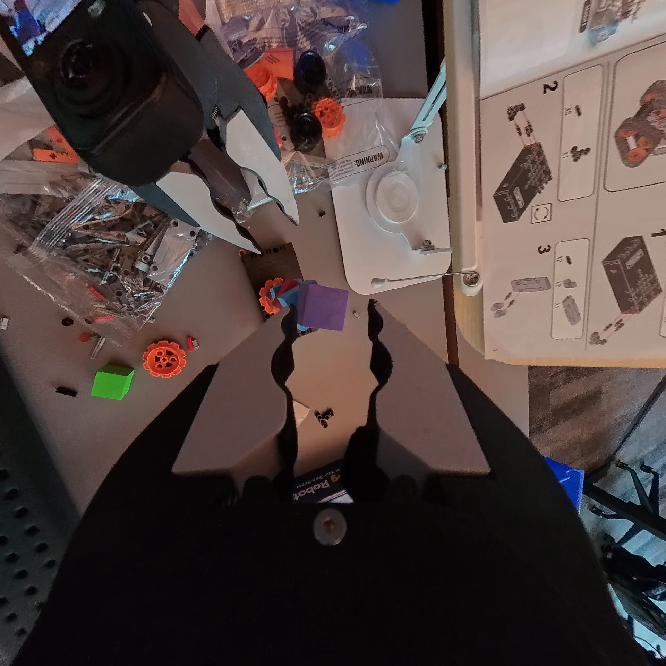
Question: I need the actual distance from the purple block at 322,306 to the point at 151,116, not the on-screen one.
[A] 10.6 centimetres [B] 21.5 centimetres
Answer: A

Question: I need the actual distance from the point at 143,233 to the point at 127,437, not the on-screen one.
[A] 103.6 centimetres [B] 21.7 centimetres [C] 47.4 centimetres
Answer: B

Question: I need the actual distance from the point at 248,392 to the point at 605,195, not the on-screen one.
[A] 24.0 centimetres [B] 35.6 centimetres
Answer: A

